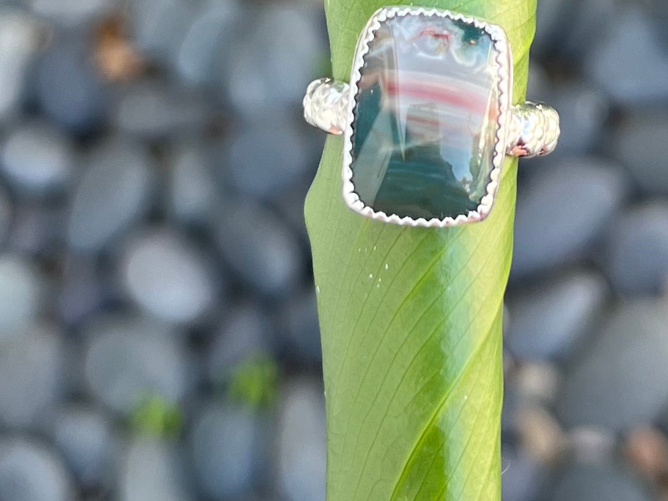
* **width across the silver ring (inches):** 0.8
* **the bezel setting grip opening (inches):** 0.5
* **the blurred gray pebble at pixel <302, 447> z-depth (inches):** 10.5
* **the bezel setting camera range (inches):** 4.8
